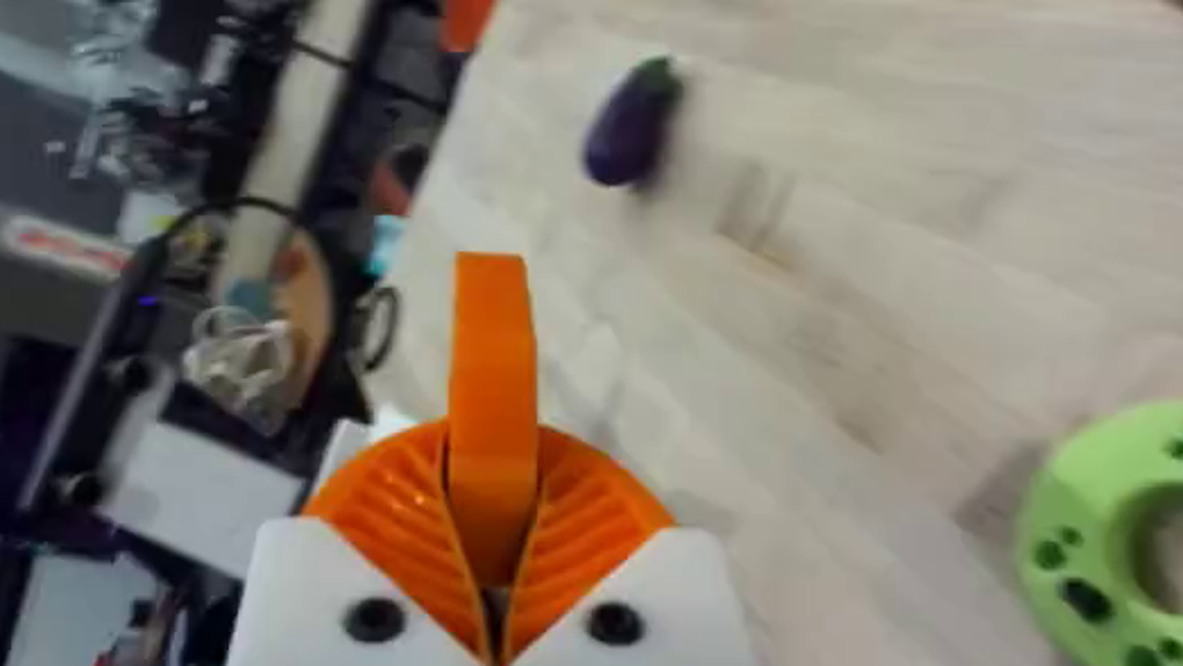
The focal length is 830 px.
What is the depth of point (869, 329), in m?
0.374
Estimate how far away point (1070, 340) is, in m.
0.297
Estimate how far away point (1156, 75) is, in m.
0.296
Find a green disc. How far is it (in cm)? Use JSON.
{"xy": [1111, 481], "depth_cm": 25.6}
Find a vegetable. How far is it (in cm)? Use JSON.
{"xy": [628, 132], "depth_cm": 54.1}
